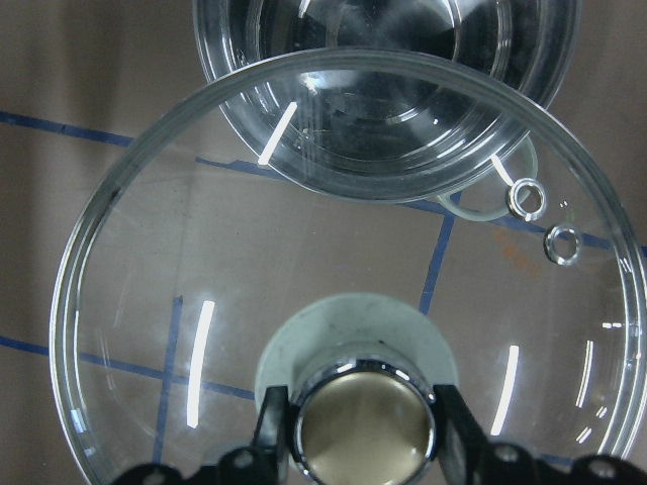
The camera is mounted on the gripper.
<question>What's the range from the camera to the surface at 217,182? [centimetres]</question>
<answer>45.4 centimetres</answer>
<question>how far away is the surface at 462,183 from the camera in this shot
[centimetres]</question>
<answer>31.8 centimetres</answer>
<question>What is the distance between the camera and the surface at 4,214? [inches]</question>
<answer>18.7 inches</answer>
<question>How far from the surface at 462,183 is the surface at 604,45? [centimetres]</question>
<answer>21.7 centimetres</answer>
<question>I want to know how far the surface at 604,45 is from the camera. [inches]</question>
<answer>16.0 inches</answer>
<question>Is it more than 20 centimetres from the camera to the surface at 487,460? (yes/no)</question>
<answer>No</answer>
